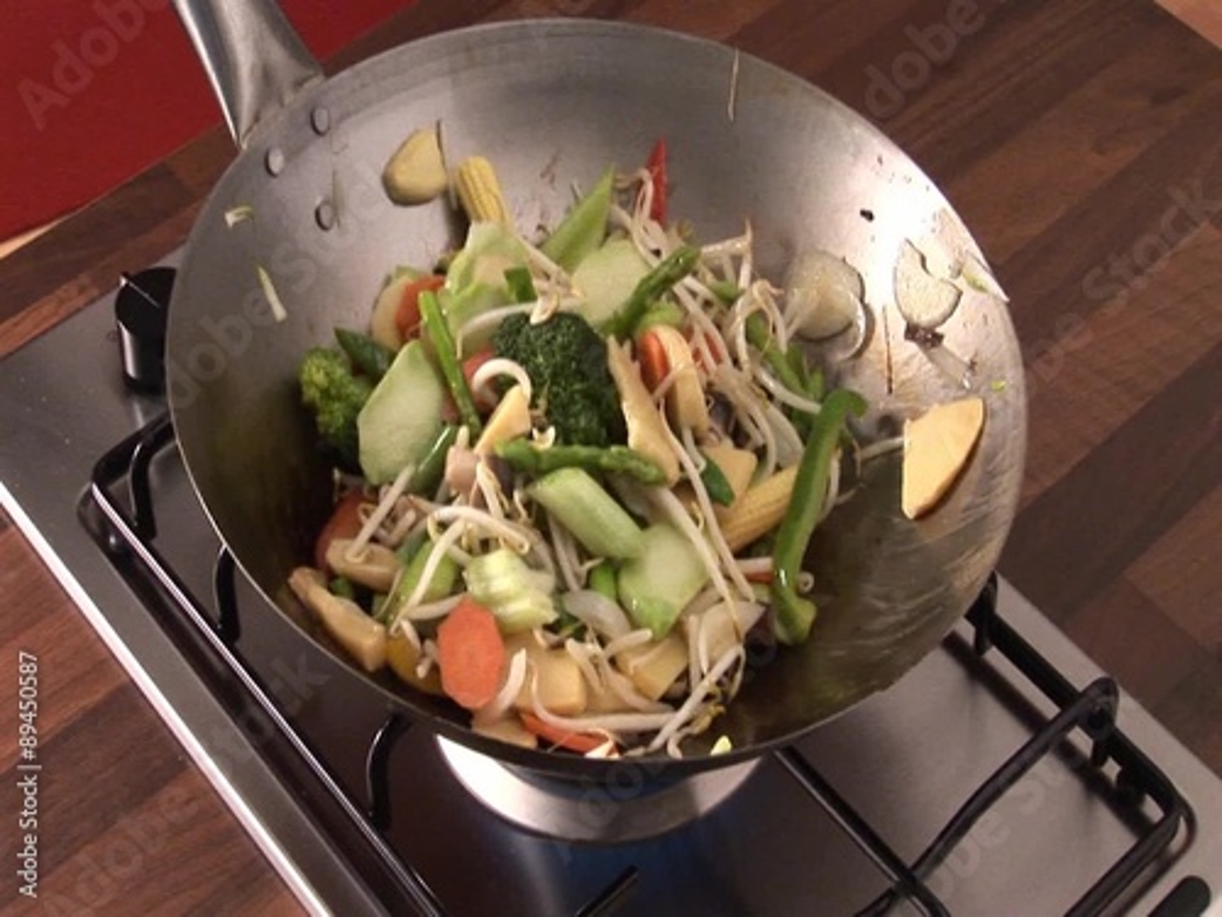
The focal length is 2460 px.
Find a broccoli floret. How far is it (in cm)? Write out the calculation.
Position in the image: (565, 375)
Edges: (521, 316), (614, 441)
Size in the image = sqrt((614 - 521)^2 + (441 - 316)^2) = 156 px
Physical size ≈ 5.7 cm
Distance from the camera = focal length * physical size / size in the image = 2460 * 5.7 / 156 = 89.9 cm
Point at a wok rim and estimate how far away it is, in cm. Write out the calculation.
Position in the image: (409, 693)
Edges: (394, 47), (665, 773)
Size in the image = sqrt((665 - 394)^2 + (773 - 47)^2) = 775 px
Physical size ≈ 25.1 cm
Distance from the camera = focal length * physical size / size in the image = 2460 * 25.1 / 775 = 79.7 cm
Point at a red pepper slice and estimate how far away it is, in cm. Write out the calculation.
Position in the image: (658, 179)
Edges: (658, 138), (658, 221)
Size in the image = 221 - 138 = 83 px
Physical size ≈ 3.3 cm
Distance from the camera = focal length * physical size / size in the image = 2460 * 3.3 / 83 = 97.8 cm
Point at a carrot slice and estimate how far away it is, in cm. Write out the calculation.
Position in the image: (470, 654)
Edges: (468, 597), (475, 707)
Size in the image = sqrt((475 - 468)^2 + (707 - 597)^2) = 110 px
Physical size ≈ 3.8 cm
Distance from the camera = focal length * physical size / size in the image = 2460 * 3.8 / 110 = 85.0 cm
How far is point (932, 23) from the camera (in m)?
1.148
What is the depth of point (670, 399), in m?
0.917
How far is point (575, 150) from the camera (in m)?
0.970
